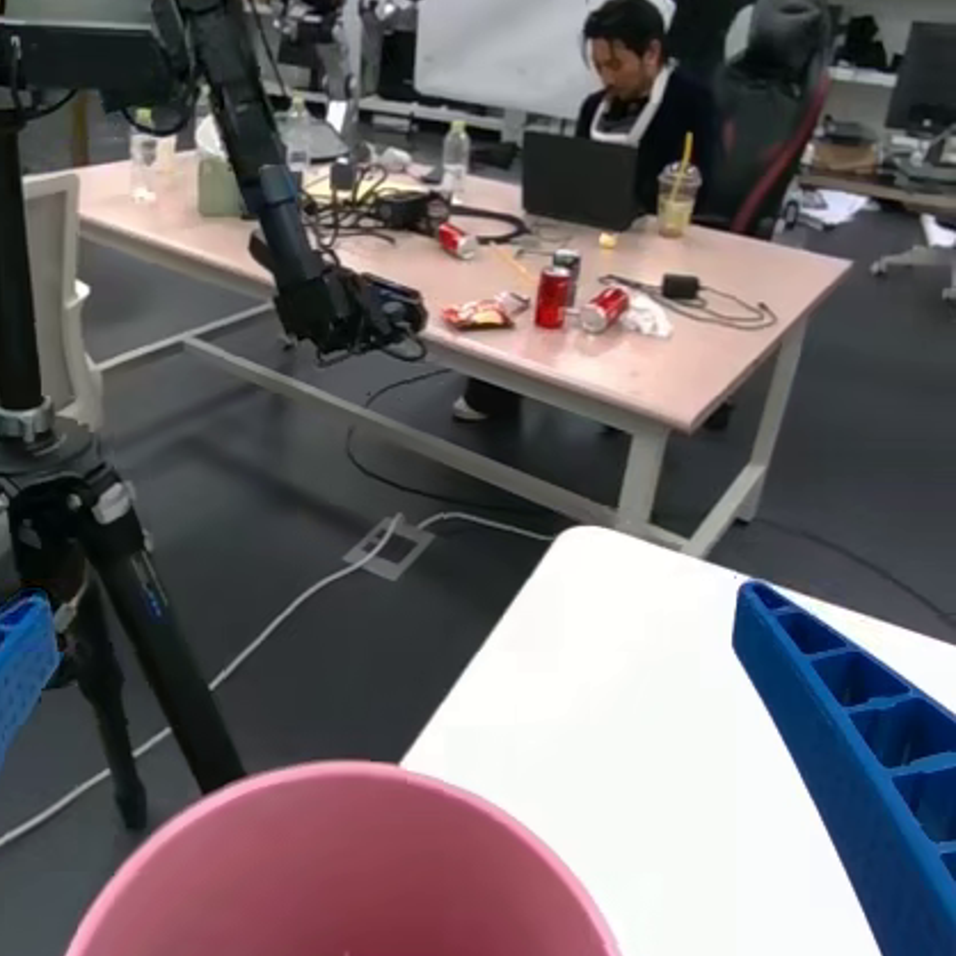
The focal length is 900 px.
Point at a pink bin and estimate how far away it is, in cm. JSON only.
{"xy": [305, 925], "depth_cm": 33.1}
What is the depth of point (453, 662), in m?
1.828
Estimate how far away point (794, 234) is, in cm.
507.2
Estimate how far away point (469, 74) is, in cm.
639.9
